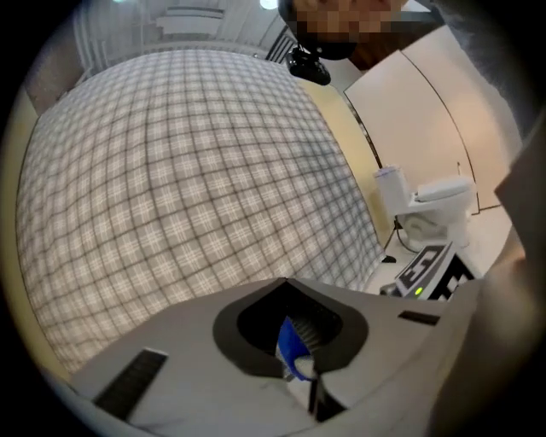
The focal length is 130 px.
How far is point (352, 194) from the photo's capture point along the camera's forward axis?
0.700 metres

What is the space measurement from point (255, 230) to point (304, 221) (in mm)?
196

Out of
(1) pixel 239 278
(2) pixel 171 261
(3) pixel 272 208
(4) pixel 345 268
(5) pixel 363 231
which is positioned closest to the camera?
(2) pixel 171 261

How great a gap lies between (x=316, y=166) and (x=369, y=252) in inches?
24.35

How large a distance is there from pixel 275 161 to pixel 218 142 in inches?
8.14

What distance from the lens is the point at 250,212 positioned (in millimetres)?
381

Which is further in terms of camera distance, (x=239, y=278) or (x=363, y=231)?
(x=363, y=231)

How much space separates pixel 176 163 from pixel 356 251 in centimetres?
84.0

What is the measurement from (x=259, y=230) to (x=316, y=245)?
9.55 inches

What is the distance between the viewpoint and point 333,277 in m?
0.512

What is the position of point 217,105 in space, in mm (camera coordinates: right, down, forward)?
(-239, -427, 369)

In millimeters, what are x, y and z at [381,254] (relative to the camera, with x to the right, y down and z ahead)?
(696, 254, 733)

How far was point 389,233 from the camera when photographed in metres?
0.948

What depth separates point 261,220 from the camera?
395 millimetres

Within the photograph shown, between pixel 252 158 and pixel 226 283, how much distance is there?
39.8 cm

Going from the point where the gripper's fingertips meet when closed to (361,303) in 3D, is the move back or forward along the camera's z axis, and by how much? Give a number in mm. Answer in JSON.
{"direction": "back", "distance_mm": 54}

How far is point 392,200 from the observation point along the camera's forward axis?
26.20 inches

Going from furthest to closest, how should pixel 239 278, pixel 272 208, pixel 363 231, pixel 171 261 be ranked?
pixel 363 231, pixel 272 208, pixel 239 278, pixel 171 261

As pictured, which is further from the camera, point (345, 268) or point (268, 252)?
point (345, 268)

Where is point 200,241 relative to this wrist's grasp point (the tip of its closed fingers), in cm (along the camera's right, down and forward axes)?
(-21.2, 0.7, 19.0)

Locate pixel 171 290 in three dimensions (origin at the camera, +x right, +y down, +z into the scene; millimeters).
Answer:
(-271, 181, 238)

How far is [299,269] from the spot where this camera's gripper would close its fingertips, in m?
0.352

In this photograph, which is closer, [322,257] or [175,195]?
[175,195]

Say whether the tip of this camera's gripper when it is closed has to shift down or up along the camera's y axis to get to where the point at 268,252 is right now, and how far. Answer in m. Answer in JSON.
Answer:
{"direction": "down", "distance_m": 0.053}

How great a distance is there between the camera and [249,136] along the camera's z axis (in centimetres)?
42.0

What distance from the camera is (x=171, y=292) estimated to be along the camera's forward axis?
0.239 metres

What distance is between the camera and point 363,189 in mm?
785
